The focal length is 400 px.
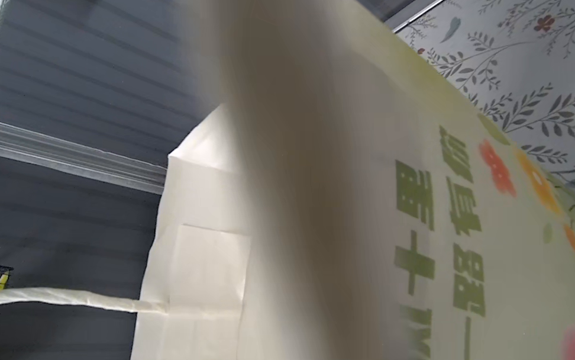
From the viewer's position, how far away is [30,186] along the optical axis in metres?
0.805

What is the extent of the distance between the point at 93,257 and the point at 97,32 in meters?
0.466

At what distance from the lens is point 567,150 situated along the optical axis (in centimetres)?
29.3

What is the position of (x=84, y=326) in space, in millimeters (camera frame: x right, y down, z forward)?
(-388, 265, 802)

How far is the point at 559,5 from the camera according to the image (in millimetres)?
319

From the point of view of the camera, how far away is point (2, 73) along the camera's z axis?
63.1 centimetres

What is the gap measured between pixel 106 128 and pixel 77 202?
0.172 metres

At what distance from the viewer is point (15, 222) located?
0.774m

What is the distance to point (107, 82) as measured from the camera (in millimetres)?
647

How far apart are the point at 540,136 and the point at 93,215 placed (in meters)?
0.829

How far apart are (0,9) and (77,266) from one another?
59.5 cm

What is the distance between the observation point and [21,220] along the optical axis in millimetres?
780

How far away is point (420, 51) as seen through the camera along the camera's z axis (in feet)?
1.403

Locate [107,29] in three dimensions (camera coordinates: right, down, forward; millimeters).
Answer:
(-235, -185, 540)

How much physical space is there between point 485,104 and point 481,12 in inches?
3.67

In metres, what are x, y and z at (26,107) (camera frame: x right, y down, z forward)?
(-0.448, -0.118, 0.720)

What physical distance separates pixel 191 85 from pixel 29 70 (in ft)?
0.770

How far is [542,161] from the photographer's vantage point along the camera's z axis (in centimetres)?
30.5
